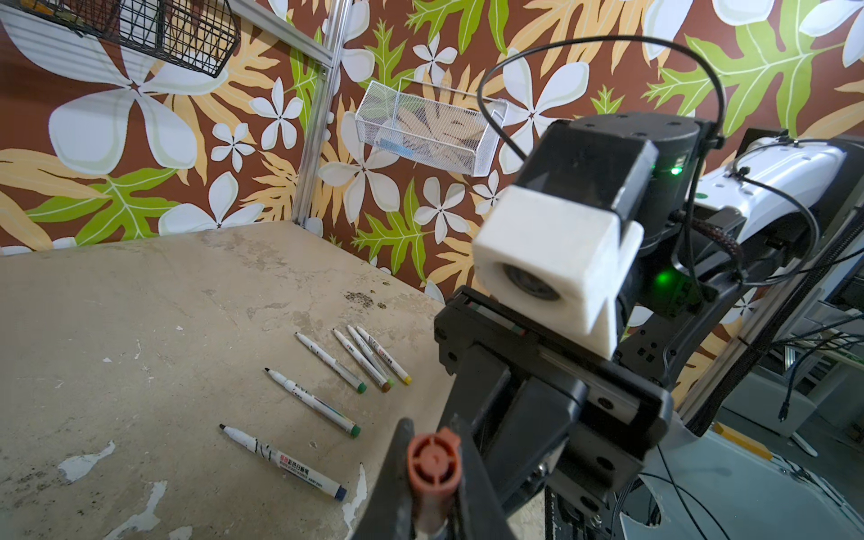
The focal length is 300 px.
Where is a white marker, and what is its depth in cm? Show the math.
Pixel: (271, 454)
Opposite edges: (219, 425), (344, 495)
Span in the image = √((344 - 219)² + (495 - 425)²) = 143 px
True span ≈ 13.5 cm
Depth = focal length × true span / span in the image = 300 × 13.5 / 143 = 28.3 cm
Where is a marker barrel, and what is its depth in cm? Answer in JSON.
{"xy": [307, 342], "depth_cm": 42.4}
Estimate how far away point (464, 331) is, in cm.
14.0
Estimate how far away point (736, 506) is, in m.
0.48
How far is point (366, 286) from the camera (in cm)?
63.6
